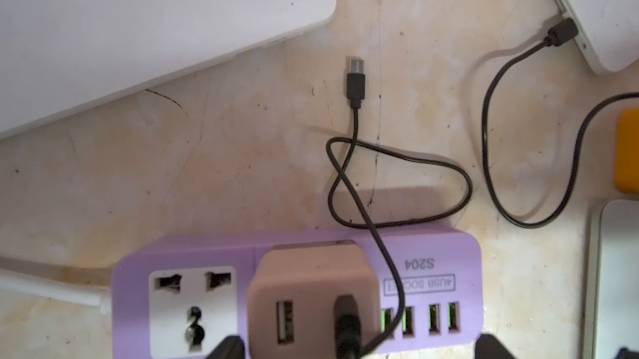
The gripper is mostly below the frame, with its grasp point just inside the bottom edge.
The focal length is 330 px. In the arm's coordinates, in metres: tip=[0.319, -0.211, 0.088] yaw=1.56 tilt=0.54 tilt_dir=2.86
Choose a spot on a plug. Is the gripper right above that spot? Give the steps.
Plug: pixel (312, 291)
Going straight down, the gripper lands at: (355, 353)
Gap right in the image ≈ -0.012 m
Gap up in the image ≈ 0.018 m
Image right, in the arm's axes = (cos(yaw), sin(yaw)) = (cos(1.56), sin(1.56)) = (0.011, 1.000)
Image up, in the arm's axes = (-sin(yaw), cos(yaw)) = (-1.000, 0.011)
Move = gap right * image right + gap up * image up = -0.012 * (0.011, 1.000) + 0.018 * (-1.000, 0.011) = (-0.018, -0.012) m
Target = tip + move = (0.319, -0.211) + (-0.018, -0.012) = (0.301, -0.223) m
Length of the move = sqrt((-0.018)^2 + (-0.012)^2) = 0.022 m
Lined up (within 0.02 m)? 0.022 >= 0.02, so no
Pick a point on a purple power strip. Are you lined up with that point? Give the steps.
Purple power strip: pixel (434, 253)
Going straight down, the gripper lands at: (355, 353)
Gap right in the image ≈ 0.043 m
Gap up in the image ≈ 0.017 m
Image right, in the arm's axes = (cos(yaw), sin(yaw)) = (cos(1.56), sin(1.56)) = (0.011, 1.000)
Image up, in the arm's axes = (-sin(yaw), cos(yaw)) = (-1.000, 0.011)
Move = gap right * image right + gap up * image up = 0.043 * (0.011, 1.000) + 0.017 * (-1.000, 0.011) = (-0.017, 0.043) m
Target = tip + move = (0.319, -0.211) + (-0.017, 0.043) = (0.302, -0.168) m
Length of the move = sqrt((-0.017)^2 + 0.043^2) = 0.046 m
Lined up (within 0.02 m)? 0.046 >= 0.02, so no
